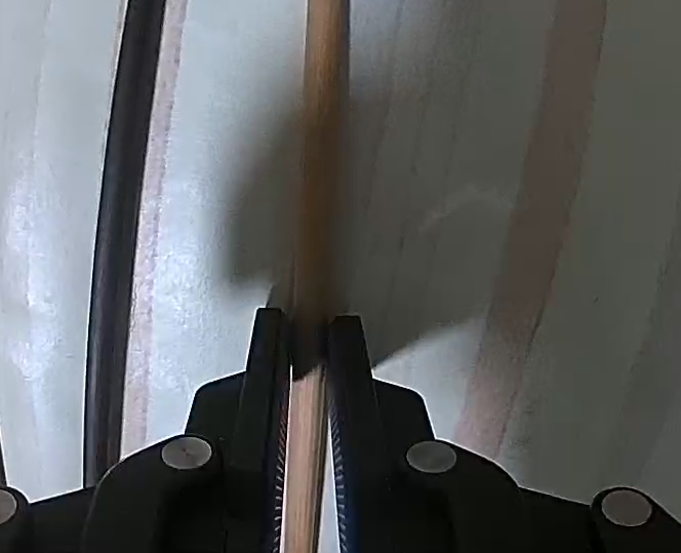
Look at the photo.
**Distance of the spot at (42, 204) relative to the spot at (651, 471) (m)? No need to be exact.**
0.19

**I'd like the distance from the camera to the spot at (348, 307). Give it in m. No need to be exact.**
0.15

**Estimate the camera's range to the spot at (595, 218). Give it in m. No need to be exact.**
0.14

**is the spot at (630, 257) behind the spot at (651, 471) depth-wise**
No.

